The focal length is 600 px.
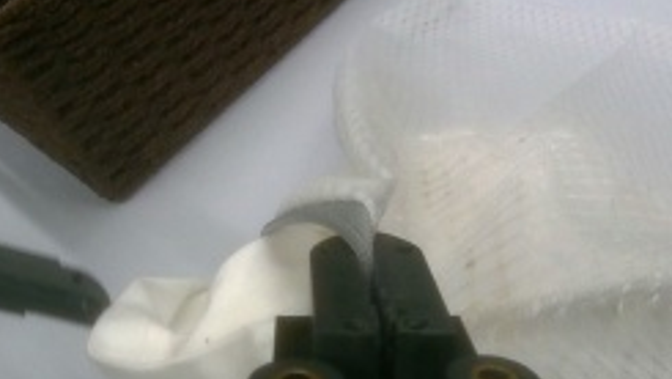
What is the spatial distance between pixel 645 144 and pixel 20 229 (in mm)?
329

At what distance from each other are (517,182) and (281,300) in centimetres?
16.7

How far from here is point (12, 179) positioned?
35.8 cm

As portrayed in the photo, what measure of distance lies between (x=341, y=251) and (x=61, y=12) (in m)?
0.205

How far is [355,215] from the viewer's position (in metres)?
0.126

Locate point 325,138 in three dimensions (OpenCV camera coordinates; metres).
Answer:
(-0.006, -0.027, 0.326)

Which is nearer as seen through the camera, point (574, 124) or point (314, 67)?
point (574, 124)

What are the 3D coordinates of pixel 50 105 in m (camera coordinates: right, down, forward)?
(-0.131, -0.038, 0.271)

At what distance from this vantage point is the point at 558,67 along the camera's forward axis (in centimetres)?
32.0

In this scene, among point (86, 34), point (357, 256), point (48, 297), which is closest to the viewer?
point (357, 256)

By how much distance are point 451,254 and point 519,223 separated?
0.033m

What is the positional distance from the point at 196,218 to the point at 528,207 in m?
0.165

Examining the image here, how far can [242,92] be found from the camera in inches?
14.09

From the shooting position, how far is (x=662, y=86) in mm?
299

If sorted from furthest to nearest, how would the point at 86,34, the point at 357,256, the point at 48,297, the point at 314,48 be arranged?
the point at 314,48, the point at 86,34, the point at 48,297, the point at 357,256

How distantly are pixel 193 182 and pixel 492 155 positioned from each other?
0.158m

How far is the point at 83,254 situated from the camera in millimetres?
313

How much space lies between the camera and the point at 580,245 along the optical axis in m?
0.242

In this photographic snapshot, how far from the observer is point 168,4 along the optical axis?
29.3 centimetres

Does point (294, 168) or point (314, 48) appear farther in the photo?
point (314, 48)

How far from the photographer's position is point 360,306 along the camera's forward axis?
3.43 inches

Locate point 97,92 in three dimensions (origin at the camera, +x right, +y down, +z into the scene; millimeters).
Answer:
(-115, -47, 285)

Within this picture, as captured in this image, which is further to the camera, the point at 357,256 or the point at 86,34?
the point at 86,34
